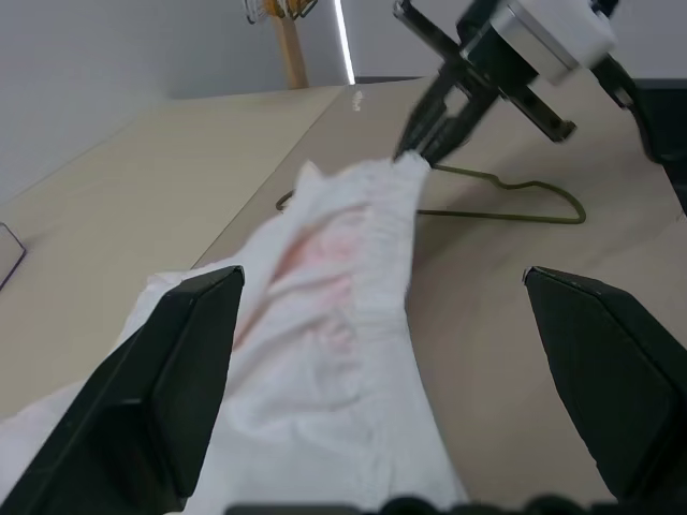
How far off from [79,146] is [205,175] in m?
0.281

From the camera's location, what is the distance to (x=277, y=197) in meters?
0.427

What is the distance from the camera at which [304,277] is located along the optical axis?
284 mm

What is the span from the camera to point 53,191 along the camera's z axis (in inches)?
22.03

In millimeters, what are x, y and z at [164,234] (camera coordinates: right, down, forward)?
(-170, -25, 410)

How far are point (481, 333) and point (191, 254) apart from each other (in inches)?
9.99

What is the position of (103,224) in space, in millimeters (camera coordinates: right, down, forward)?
(-253, -38, 450)

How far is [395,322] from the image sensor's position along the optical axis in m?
0.247

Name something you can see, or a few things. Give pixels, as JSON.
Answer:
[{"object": "wire hanger", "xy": [506, 197]}]

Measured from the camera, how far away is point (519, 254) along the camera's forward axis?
11.47 inches

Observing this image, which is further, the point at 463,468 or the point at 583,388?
the point at 463,468

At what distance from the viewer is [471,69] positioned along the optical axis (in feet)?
0.774

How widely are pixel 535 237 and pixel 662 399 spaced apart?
0.263m

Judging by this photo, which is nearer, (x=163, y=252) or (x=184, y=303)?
(x=184, y=303)

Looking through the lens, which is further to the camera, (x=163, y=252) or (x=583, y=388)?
(x=163, y=252)

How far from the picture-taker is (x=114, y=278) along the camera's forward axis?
367mm

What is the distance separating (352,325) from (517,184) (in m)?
0.214

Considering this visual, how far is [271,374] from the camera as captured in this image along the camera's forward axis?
0.779 feet
